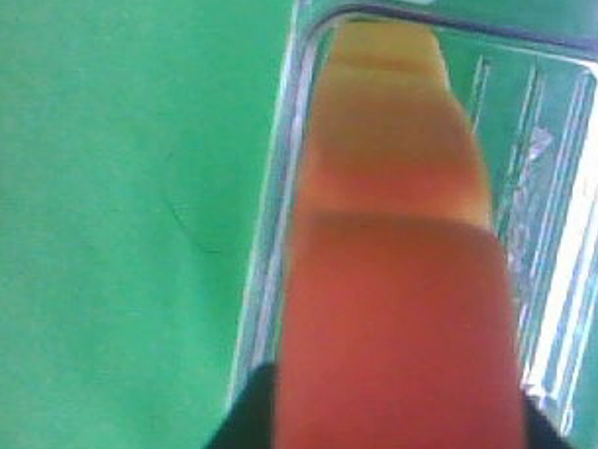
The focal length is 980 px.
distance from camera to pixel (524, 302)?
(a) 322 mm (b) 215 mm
(b)
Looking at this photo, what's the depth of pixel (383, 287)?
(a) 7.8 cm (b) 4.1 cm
(a)
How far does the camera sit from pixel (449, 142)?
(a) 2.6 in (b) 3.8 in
(b)
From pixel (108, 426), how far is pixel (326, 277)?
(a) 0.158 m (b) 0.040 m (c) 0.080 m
(a)
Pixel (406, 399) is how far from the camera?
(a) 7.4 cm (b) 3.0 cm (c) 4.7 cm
(a)
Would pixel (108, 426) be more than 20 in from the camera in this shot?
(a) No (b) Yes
(a)
